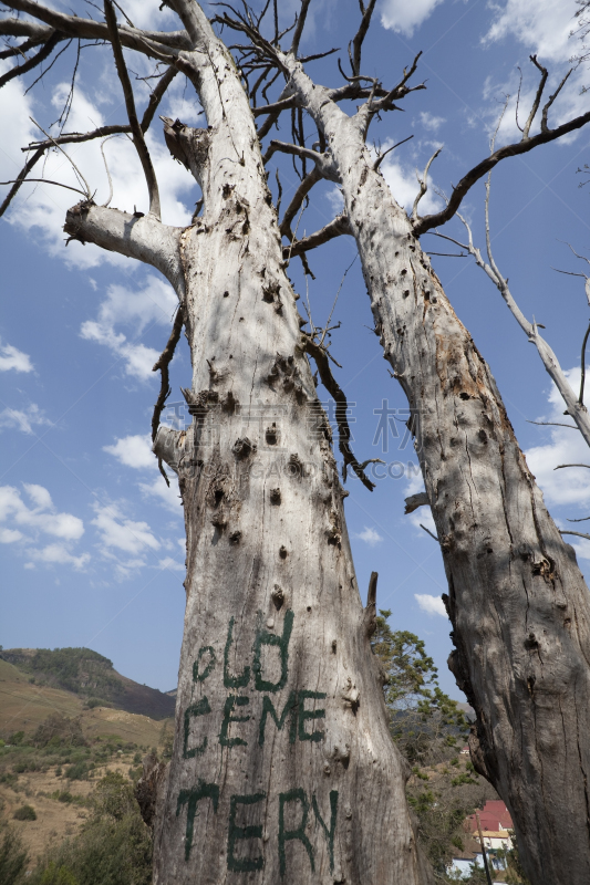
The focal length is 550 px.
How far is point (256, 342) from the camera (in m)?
1.378
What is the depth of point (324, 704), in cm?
97.2
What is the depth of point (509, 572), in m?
1.263
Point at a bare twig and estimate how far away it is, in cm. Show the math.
Position in the image: (165, 379)
Edges: (167, 483), (180, 304)
Size in the image = √((180 − 167)² + (483 − 304)²) = 179 px
Real size ≈ 75.0 cm
Depth = focal length × real size / size in the image = 550 × 75.0 / 179 = 230.4 cm
